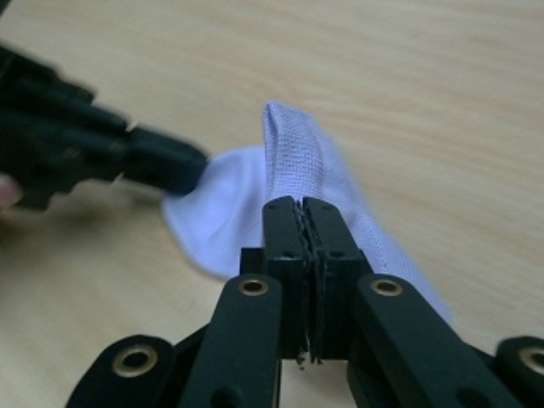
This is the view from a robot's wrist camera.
Less than 0.37m from the camera: is that where point (475, 167) is? Reply YES or NO.
YES.
Less than 0.2m from the camera: is that where the sock at (305, 160) is? Reply YES or NO.
YES.
Less than 0.2m from the camera: is that where point (320, 181) is? Reply YES or NO.
YES.
Less than 0.3m from the camera: is that where point (534, 323) is? Reply YES or NO.
YES.
Less than 0.1m from the camera: is that where point (208, 39) is? Reply YES or NO.
NO.
